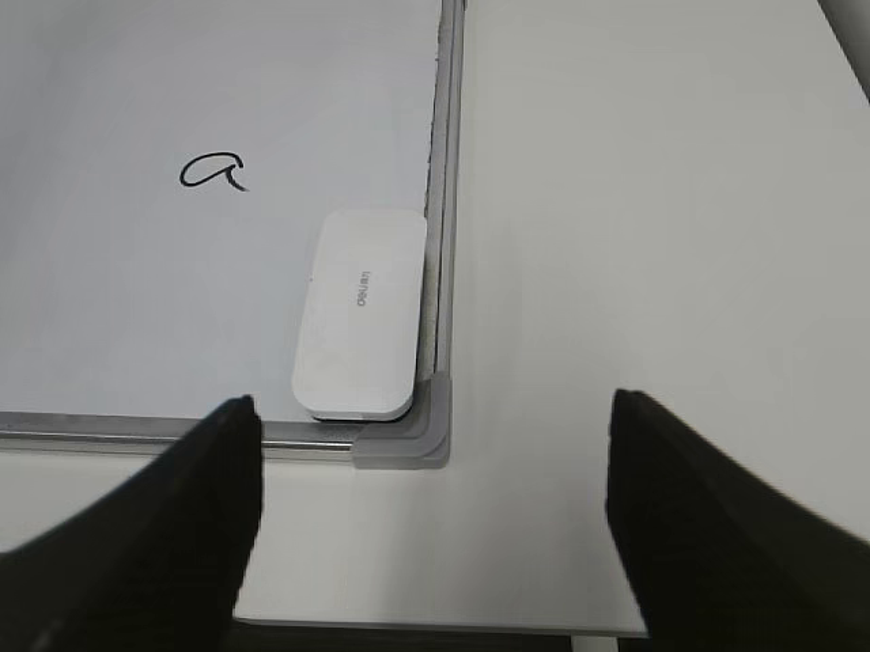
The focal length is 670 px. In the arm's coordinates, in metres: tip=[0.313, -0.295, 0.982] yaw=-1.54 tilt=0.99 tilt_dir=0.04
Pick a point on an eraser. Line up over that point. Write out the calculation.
Eraser: at (362, 310)
Where the gripper would land: (429, 614)
Offset right in the image ≈ -0.036 m
Offset up in the image ≈ 0.153 m
Image right, in the arm's axes = (cos(yaw), sin(yaw)) = (cos(-1.54), sin(-1.54)) = (0.031, -1.000)
Image up, in the arm's axes = (-sin(yaw), cos(yaw)) = (1.000, 0.031)
Move = offset right × image right + offset up × image up = -0.036 × (0.031, -1.000) + 0.153 × (1.000, 0.031) = (0.152, 0.041) m
New position = tip + move = (0.313, -0.295) + (0.152, 0.041) = (0.465, -0.254) m
Distance to move = √(0.152² + 0.041²) = 0.157 m
Lined up before the move (within 0.02 m)? 0.157 ≥ 0.02, so no
